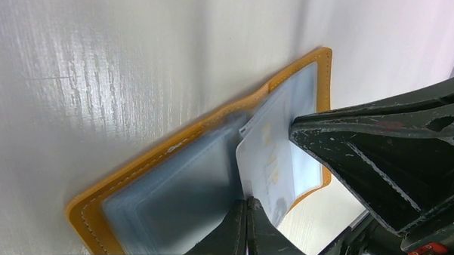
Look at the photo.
From where the picture was taken, the card holder at x=103, y=216 is about 102 millimetres away.
I need to move sideways to line up with the card holder at x=103, y=216, and the move is 50 millimetres left.
